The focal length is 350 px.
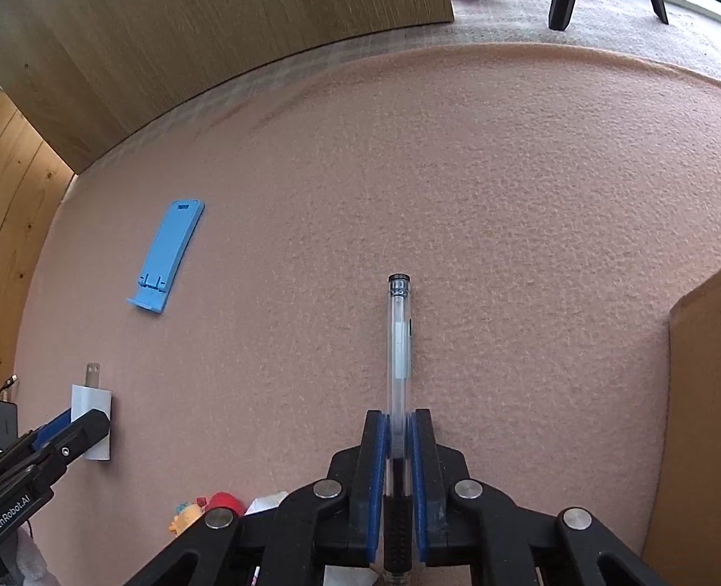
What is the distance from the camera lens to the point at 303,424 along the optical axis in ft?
0.456

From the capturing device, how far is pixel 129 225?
0.252 meters

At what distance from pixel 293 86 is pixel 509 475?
27.4cm

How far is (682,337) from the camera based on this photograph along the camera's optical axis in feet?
0.279

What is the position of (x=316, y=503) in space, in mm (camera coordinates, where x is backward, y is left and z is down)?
(-68, 11, 47)

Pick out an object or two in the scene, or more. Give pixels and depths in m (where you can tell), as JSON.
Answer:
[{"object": "clear pen", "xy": [399, 345]}, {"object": "counter", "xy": [538, 209], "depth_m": 0.135}]

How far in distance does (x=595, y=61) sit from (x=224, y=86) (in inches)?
12.26

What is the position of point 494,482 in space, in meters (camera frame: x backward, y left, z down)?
(-0.106, -0.047, 0.068)

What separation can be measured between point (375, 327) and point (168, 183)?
0.220 m

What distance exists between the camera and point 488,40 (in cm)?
18.9

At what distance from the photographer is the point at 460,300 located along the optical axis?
0.438 ft

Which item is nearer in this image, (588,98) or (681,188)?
(681,188)

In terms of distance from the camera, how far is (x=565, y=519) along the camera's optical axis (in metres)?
0.054

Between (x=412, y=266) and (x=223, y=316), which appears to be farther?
(x=223, y=316)

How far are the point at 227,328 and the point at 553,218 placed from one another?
0.531 ft

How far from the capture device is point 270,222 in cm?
18.4

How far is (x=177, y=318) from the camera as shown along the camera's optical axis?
18.8 centimetres

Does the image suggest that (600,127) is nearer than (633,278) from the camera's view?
No
